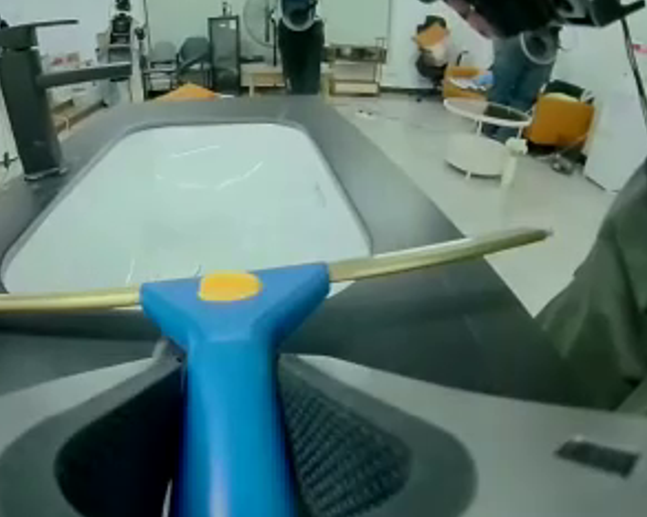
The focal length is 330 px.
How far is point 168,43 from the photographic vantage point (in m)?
3.46

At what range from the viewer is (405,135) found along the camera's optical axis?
9.283 ft

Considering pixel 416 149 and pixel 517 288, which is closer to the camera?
pixel 517 288

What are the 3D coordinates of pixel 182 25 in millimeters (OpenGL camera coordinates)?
(-1711, 3055, -3379)

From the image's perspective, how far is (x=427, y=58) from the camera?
398.2 cm

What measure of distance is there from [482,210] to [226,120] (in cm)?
175.3

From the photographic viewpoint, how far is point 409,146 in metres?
2.63

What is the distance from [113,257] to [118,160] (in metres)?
0.22

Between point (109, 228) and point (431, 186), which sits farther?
point (431, 186)

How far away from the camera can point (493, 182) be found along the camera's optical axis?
2221 millimetres

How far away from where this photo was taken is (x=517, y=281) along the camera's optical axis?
1536 mm

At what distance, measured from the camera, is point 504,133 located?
2.33 m

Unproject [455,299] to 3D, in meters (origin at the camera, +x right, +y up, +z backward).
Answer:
(0.084, -0.027, -0.217)

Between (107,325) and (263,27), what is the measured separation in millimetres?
4424

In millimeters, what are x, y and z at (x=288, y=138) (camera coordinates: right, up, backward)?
(-47, 176, -466)

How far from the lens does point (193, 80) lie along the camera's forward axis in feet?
11.26

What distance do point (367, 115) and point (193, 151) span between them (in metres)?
3.19

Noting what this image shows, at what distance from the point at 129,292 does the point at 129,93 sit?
4.00 metres

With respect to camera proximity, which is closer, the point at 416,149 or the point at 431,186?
the point at 431,186

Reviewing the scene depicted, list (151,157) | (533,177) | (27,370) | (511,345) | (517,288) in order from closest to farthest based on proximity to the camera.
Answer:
(27,370), (511,345), (151,157), (517,288), (533,177)

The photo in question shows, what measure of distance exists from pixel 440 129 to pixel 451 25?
2276mm

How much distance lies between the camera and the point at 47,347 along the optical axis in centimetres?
14.3

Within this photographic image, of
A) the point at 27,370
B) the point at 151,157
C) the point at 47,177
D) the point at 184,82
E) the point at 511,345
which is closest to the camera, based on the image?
the point at 27,370
